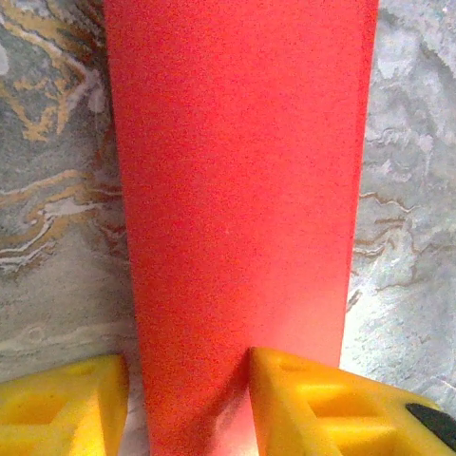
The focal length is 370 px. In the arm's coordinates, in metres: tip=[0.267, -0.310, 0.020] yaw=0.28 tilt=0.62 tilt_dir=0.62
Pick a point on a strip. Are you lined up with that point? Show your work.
Strip: at (239, 190)
Going straight down, the gripper lands at: (182, 368)
Offset right in the image ≈ 0.008 m
Offset up in the image ≈ 0.046 m
Image right, in the arm's axes = (cos(yaw), sin(yaw)) = (cos(0.28), sin(0.28)) = (0.961, 0.276)
Image up, in the arm's axes = (-sin(yaw), cos(yaw)) = (-0.276, 0.961)
Move = offset right × image right + offset up × image up = 0.008 × (0.961, 0.276) + 0.046 × (-0.276, 0.961) = (-0.005, 0.046) m
Target = tip + move = (0.267, -0.310) + (-0.005, 0.046) = (0.262, -0.264) m
Distance to move = √((-0.005)² + 0.046²) = 0.046 m
Lined up (within 0.02 m)? 0.046 ≥ 0.02, so no
